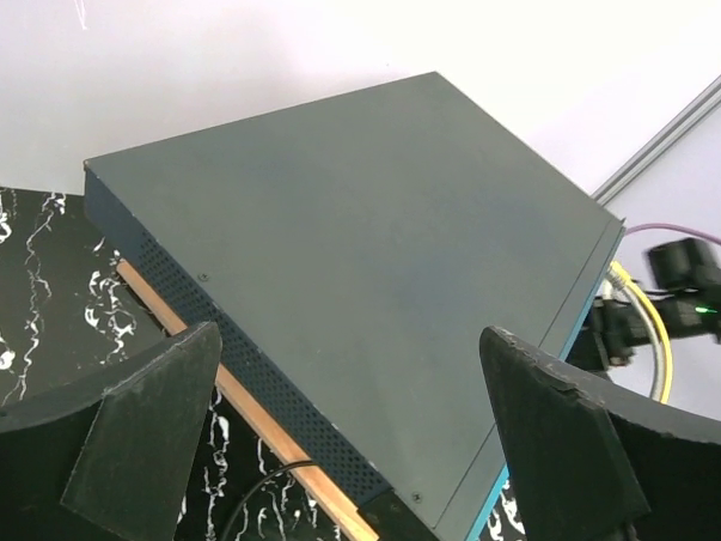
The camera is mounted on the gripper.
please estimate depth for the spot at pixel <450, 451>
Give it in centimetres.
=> 24.1 cm
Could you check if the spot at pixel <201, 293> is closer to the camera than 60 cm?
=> yes
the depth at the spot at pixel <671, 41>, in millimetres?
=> 726 mm
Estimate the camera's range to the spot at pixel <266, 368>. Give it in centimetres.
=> 23.6 cm
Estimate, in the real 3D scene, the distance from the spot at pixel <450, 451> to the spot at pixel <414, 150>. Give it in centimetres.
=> 27.6 cm
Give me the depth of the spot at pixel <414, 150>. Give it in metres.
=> 0.427 m
